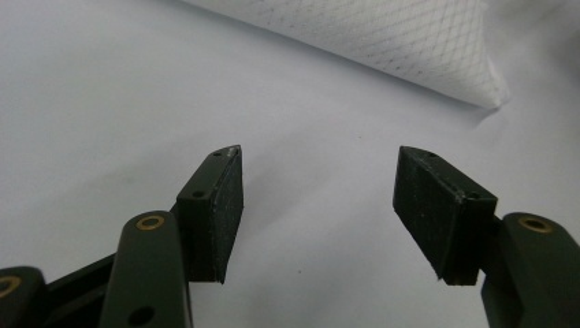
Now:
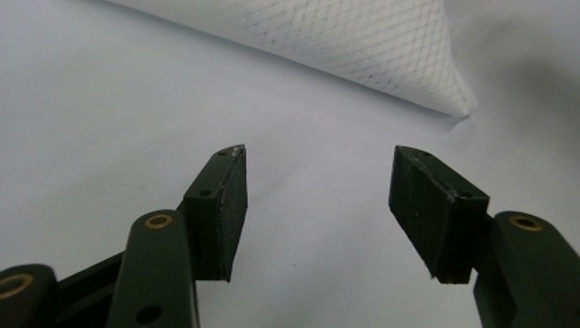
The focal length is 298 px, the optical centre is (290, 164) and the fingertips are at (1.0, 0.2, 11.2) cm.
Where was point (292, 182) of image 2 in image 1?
[300, 178]
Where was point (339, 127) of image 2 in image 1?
[355, 118]
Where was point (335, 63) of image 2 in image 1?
[351, 45]
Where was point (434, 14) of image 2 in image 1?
out of view
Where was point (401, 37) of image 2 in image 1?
[427, 15]
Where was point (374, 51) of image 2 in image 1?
[395, 31]
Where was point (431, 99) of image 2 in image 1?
[459, 87]
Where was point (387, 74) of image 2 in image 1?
[410, 58]
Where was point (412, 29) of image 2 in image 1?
[440, 6]
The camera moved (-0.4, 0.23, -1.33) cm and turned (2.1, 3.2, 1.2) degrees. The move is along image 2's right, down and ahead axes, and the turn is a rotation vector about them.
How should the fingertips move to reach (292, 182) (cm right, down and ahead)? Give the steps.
Same point in image 1: (300, 178)
Lens distortion: small
With the camera's turn undone = (300, 178) rotated by (-2.1, -3.2, -1.2) degrees = (284, 189)
Shift in x = 284 − 292 = -8 px, too small to triangulate
Estimated depth ≈ 15.9 cm
Right of the camera = (x − centre x) × depth ÷ focal length = (292 − 290) × 15.9 ÷ 298 = 0.1 cm
Down from the camera = (y − centre y) × depth ÷ focal length = (182 − 164) × 15.9 ÷ 298 = 1.0 cm
From the fingertips = (right, down, depth) − fingertips = (0.1, 1.0, 15.9) − (1.0, 0.2, 11.2) = (-0.9, 0.8, 4.7) cm
Between the fingers? no
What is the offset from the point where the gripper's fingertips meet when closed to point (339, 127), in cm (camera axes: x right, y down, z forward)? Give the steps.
Same point in image 1: (355, 118)
Lens distortion: small
With the camera's turn undone = (355, 118) rotated by (-2.1, -3.2, -1.2) degrees = (337, 128)
Shift in x = 337 − 339 = -2 px, too small to triangulate
Estimated depth ≈ 18.1 cm
Right of the camera = (x − centre x) × depth ÷ focal length = (339 − 290) × 18.1 ÷ 298 = 3.0 cm
Down from the camera = (y − centre y) × depth ÷ focal length = (127 − 164) × 18.1 ÷ 298 = -2.2 cm
From the fingertips = (right, down, depth) − fingertips = (3.0, -2.2, 18.1) − (1.0, 0.2, 11.2) = (2.0, -2.4, 6.9) cm
Between the fingers? no
